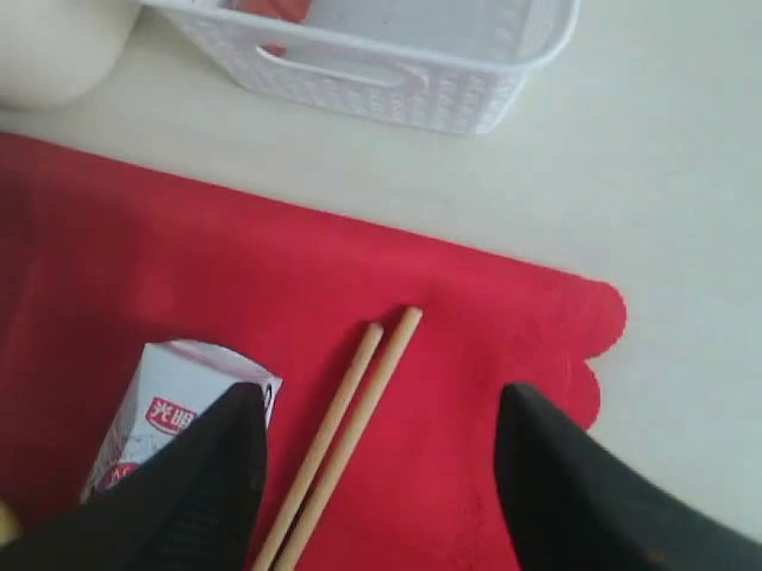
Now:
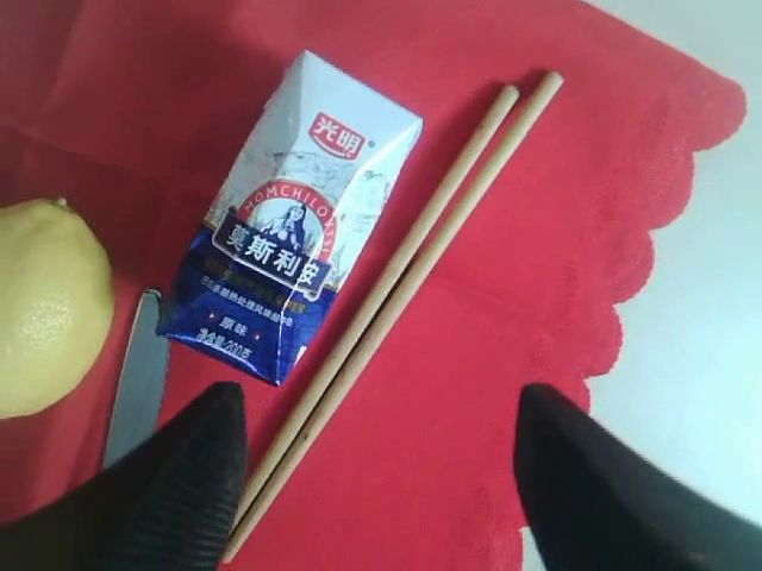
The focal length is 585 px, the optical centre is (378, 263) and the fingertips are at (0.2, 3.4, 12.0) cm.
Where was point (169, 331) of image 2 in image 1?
out of view
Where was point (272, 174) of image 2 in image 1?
[117, 458]
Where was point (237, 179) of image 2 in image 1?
[101, 459]
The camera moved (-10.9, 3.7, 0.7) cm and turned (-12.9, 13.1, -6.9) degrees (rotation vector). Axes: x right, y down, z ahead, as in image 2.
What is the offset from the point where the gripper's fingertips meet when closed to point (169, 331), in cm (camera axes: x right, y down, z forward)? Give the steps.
Match in image 1: out of view, so can't triangulate
Estimated depth ≈ 18.7 cm
Right of the camera = (x - centre x) × depth / focal length = (169 - 378) × 18.7 / 585 = -6.7 cm
Down from the camera = (y - centre y) × depth / focal length = (331 - 263) × 18.7 / 585 = 2.2 cm
From the fingertips = (right, down, depth) - fingertips = (-6.7, 2.2, 18.7) - (0.2, 3.4, 12.0) = (-6.9, -1.2, 6.7) cm
Between the fingers? no
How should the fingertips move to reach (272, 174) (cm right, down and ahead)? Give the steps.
Match in image 1: (117, 458)
Lens distortion: small
Corrected for the turn = (117, 458) rotated by (12.9, -13.1, 6.9) degrees = (-65, 293)
Shift in x = -65 - 272 = -337 px
Pixels from centre = -65 - 378 = -443 px
Depth = (focal length × move right - pixels from centre × move ahead) / shift = (585 × (-10.9) - (-443) × 0.7) / (-337) = (-6376.5 - (-310.1)) / (-337) = -6066.4 / (-337) = 18.0 cm
Right of the camera = (x - centre x) × depth / focal length = (272 - 378) × 18.0 / 585 = -3.3 cm
Down from the camera = (y - centre y) × depth / focal length = (174 - 263) × 18.0 / 585 = -2.7 cm
From the fingertips = (right, down, depth) - fingertips = (-3.3, -2.7, 18.0) - (0.2, 3.4, 12.0) = (-3.5, -6.1, 6.0) cm
Between the fingers? no
